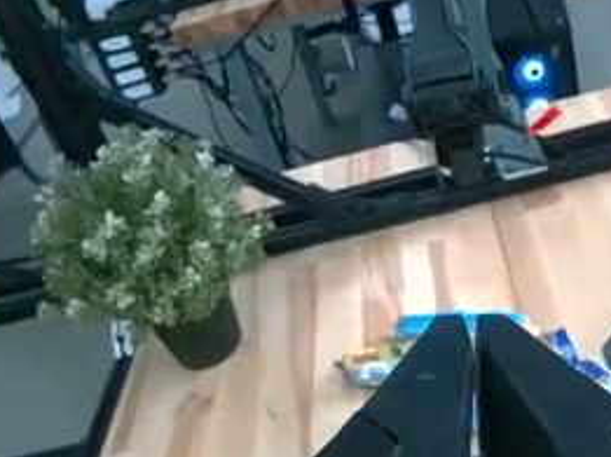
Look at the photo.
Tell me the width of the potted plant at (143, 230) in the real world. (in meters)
To fit around the potted plant at (143, 230), the fingers should spread 0.166 meters.
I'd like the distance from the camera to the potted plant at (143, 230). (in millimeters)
The potted plant at (143, 230) lies at roughly 577 millimeters from the camera.
